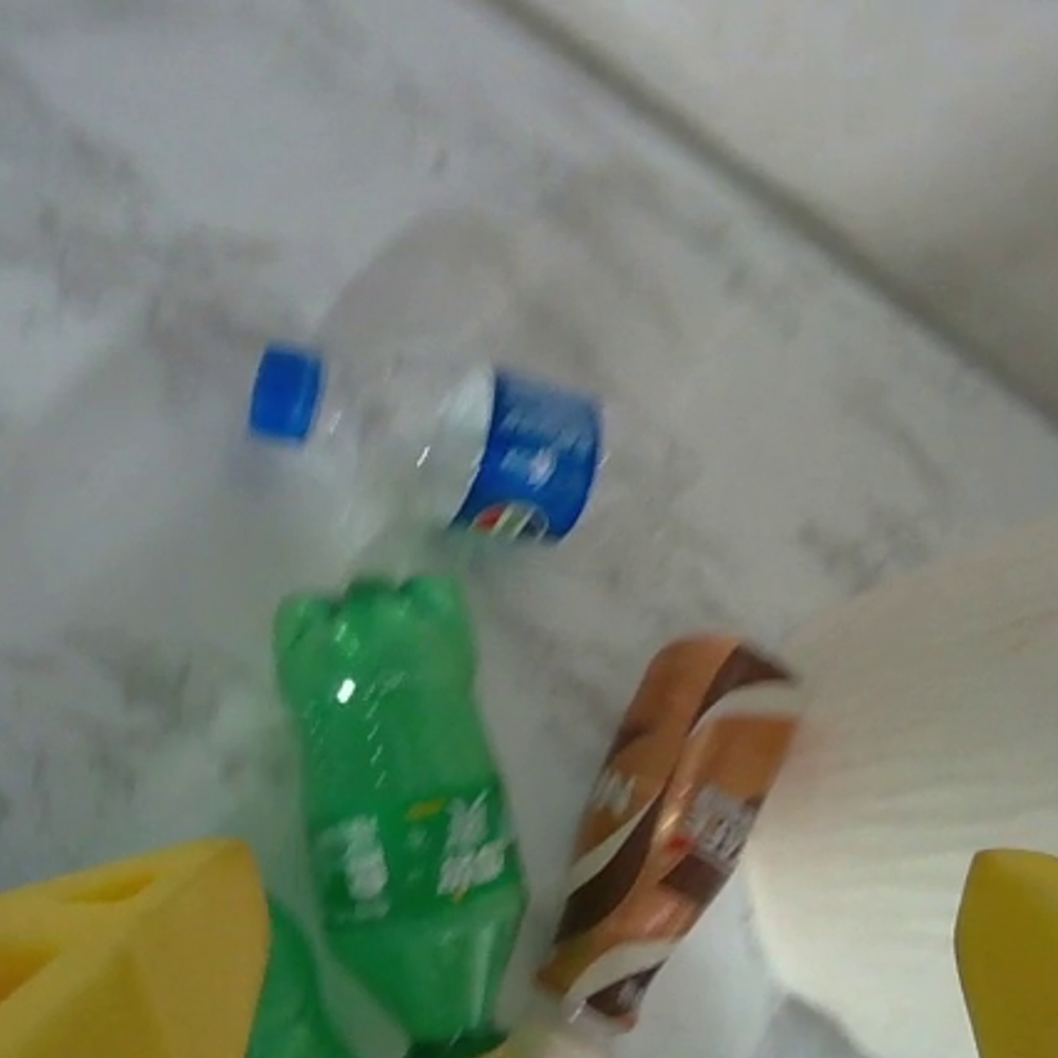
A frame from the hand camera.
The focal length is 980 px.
If both were equally far from the lens, would the green bottle at pixel x=403, y=800 block less of the view behind it than the blue cap at pixel x=289, y=386?
no
If the image were flipped top to bottom before planning, on which side, right or left, would the blue cap at pixel x=289, y=386 appear?
left
Turn the image a quarter turn anticlockwise: which of the green bottle at pixel x=403, y=800 or the blue cap at pixel x=289, y=386 is then nearer the right-hand edge?
the green bottle
Cutting away the image from the bottom up, is the green bottle at pixel x=403, y=800 gone before the blue cap at pixel x=289, y=386?
yes
